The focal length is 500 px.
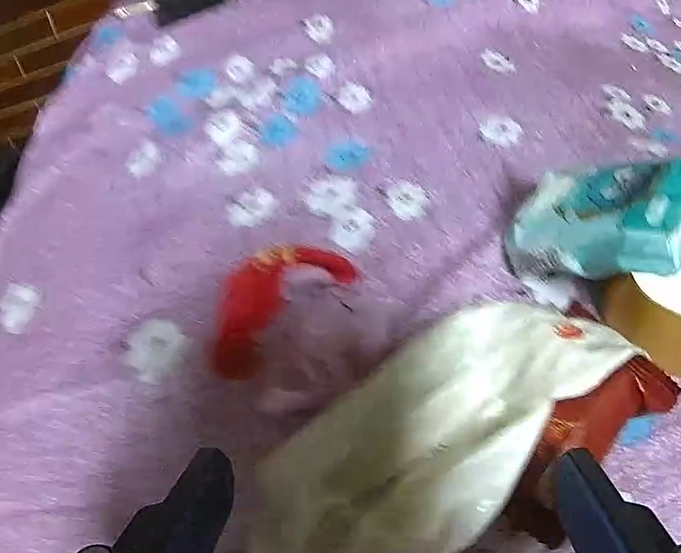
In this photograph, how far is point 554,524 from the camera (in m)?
0.113

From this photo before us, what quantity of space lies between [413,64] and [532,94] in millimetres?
74

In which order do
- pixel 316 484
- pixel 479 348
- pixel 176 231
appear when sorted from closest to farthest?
pixel 316 484 < pixel 479 348 < pixel 176 231

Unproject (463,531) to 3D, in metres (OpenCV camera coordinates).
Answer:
(0.028, 0.059, 0.103)

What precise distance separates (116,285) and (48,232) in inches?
2.47

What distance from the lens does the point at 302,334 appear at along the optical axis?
152 mm

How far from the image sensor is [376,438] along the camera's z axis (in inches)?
4.40

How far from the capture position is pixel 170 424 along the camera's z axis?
6.21 inches

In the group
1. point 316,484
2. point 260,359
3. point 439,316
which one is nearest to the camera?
point 316,484

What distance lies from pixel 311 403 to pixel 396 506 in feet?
0.183

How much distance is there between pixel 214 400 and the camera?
0.163 m

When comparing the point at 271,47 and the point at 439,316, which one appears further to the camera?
the point at 271,47

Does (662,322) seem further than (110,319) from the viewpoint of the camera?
No

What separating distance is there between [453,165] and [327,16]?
177mm

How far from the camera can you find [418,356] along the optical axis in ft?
0.421

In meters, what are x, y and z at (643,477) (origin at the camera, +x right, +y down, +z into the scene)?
(0.099, 0.065, 0.134)

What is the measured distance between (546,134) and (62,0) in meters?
0.736

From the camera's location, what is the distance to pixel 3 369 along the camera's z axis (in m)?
0.174

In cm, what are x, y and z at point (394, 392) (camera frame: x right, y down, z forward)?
(1.3, 2.8, 12.0)

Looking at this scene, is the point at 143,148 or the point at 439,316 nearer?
the point at 439,316

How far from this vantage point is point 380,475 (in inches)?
4.19

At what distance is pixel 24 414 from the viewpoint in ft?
0.527
